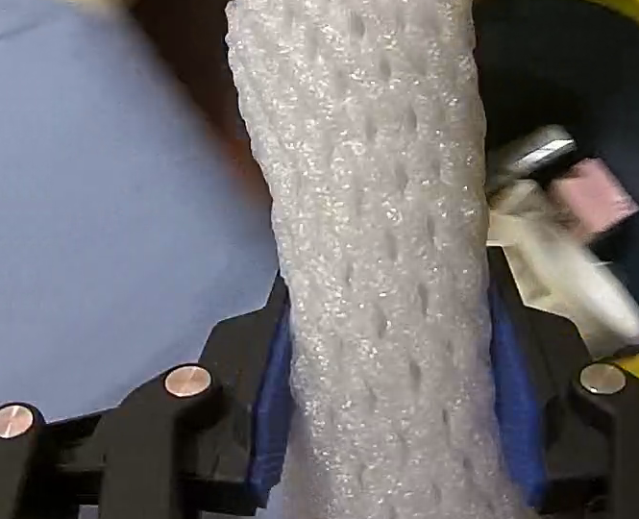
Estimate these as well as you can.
Tell me the distance from the viewpoint to the spot at pixel (91, 419).
a: 5 centimetres
b: 8 centimetres
b
How far does the spot at pixel (208, 138) lie from the point of view of this shot?
a: 21 centimetres
b: 5 centimetres
c: 8 centimetres
d: 13 centimetres
a
Say whether the spot at pixel (258, 104) is located less than 5 centimetres from the camera that shot this.
a: Yes
b: No
b
Report the depth value at the spot at pixel (464, 466).
a: 4 centimetres
b: 9 centimetres
b
I'm trying to tell which is farther from the camera, the spot at pixel (214, 51) or the spot at pixel (433, 363).
a: the spot at pixel (214, 51)
b: the spot at pixel (433, 363)
a
